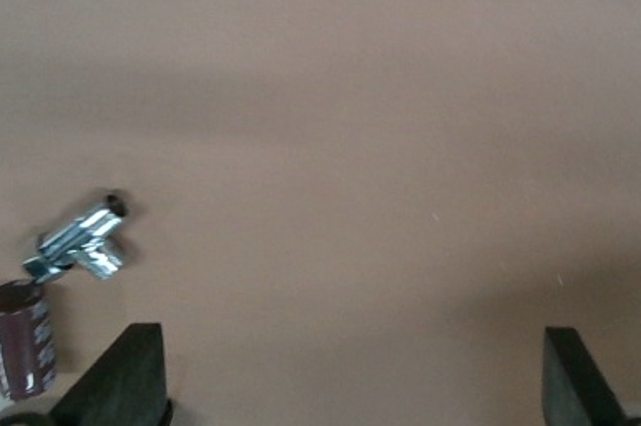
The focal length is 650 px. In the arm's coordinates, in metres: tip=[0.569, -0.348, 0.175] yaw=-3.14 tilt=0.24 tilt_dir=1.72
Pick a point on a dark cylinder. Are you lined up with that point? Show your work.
Dark cylinder: pixel (17, 309)
Where the gripper would land: (359, 126)
Offset right in the image ≈ -0.188 m
Offset up in the image ≈ -0.093 m
Image right, in the arm's axes = (cos(yaw), sin(yaw)) = (cos(-3.14), sin(-3.14)) = (-1.000, -0.002)
Image up, in the arm's axes = (-sin(yaw), cos(yaw)) = (0.002, -1.000)
Move = offset right · image right + offset up · image up = -0.188 · (-1.000, -0.002) + (-0.093) · (0.002, -1.000) = (0.188, 0.093) m
New position = tip + move = (0.569, -0.348) + (0.188, 0.093) = (0.757, -0.255) m
Length of the move = √(0.188² + 0.093²) = 0.210 m
Lined up (within 0.02 m)? 0.210 ≥ 0.02, so no
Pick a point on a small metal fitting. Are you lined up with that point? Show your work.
Small metal fitting: pixel (80, 242)
Where the gripper would land: (359, 126)
Offset right in the image ≈ -0.148 m
Offset up in the image ≈ -0.055 m
Image right, in the arm's axes = (cos(yaw), sin(yaw)) = (cos(-3.14), sin(-3.14)) = (-1.000, -0.002)
Image up, in the arm's axes = (-sin(yaw), cos(yaw)) = (0.002, -1.000)
Move = offset right · image right + offset up · image up = -0.148 · (-1.000, -0.002) + (-0.055) · (0.002, -1.000) = (0.148, 0.055) m
New position = tip + move = (0.569, -0.348) + (0.148, 0.055) = (0.717, -0.293) m
Length of the move = √(0.148² + 0.055²) = 0.158 m
Lined up (within 0.02 m)? 0.158 ≥ 0.02, so no
